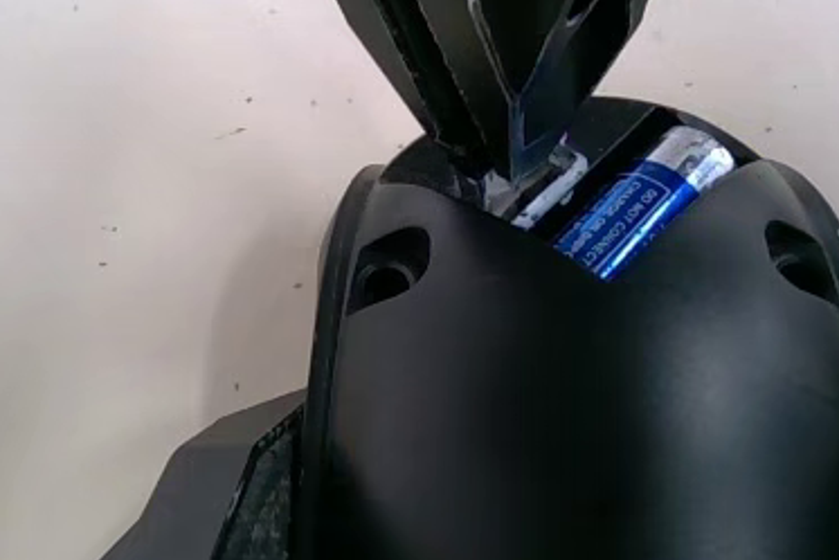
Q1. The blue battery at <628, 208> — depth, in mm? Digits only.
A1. 99

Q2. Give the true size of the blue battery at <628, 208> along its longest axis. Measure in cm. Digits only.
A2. 2.1

